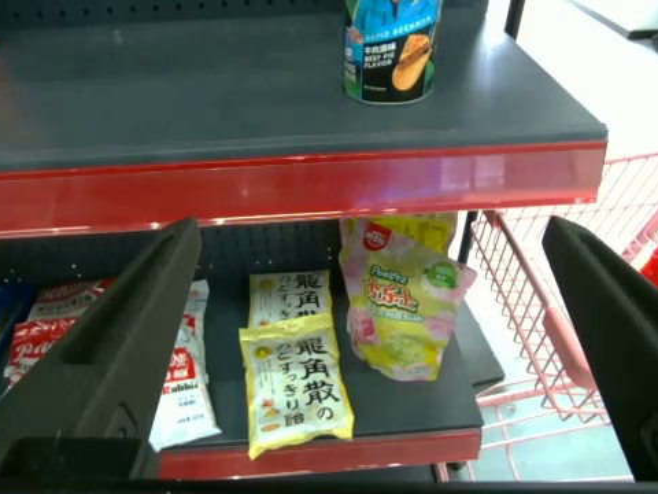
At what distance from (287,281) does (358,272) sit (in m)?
0.185

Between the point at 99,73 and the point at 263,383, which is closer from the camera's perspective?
the point at 99,73

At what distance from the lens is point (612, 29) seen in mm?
2892

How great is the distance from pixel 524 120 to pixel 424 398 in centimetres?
42.5

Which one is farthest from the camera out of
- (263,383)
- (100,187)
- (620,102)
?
(620,102)

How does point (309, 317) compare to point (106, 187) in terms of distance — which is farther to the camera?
point (309, 317)

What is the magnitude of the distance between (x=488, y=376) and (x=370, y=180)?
1.019 metres

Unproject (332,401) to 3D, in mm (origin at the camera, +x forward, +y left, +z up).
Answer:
(582, -5, -201)

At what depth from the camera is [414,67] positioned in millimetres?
297

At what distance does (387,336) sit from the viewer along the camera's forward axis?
1.932 ft

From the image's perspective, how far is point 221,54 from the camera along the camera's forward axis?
0.421 meters

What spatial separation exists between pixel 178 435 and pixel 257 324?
0.620 ft

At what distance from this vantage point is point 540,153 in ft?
0.909

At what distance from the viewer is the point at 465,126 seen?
0.285 meters

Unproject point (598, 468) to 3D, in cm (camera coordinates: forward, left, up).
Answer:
(102.5, -62.7, -51.5)

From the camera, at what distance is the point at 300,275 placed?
2.455 feet

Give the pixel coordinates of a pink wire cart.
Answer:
[566, 343]

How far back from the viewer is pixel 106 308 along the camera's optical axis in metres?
0.089
